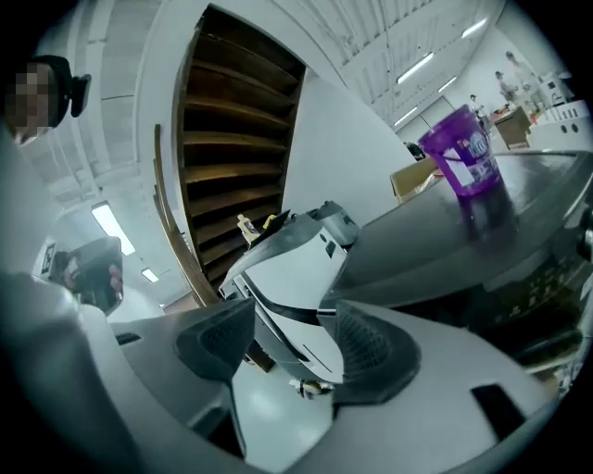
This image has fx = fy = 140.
1. Work out how far the spot at pixel 181,143 is from the camera's viewpoint. (Unit: m) Answer in a sentence.
The depth is 0.7 metres.
2. So which is further, the spot at pixel 298,187 or the spot at pixel 355,174? Answer in a sentence.
That's the spot at pixel 298,187.
3. Determine whether the spot at pixel 300,198 is positioned at a distance of less than 3 metres from the camera.
yes
4. Ranking the spot at pixel 284,305 and the spot at pixel 349,198 by distance from the camera, which comes out farther? Answer in a sentence.
That's the spot at pixel 349,198.
5. Tell me how far into the scene the spot at pixel 311,249 sits, measured from the camera. (Unit: m) Tell me briefly.
About 0.6 metres from the camera.
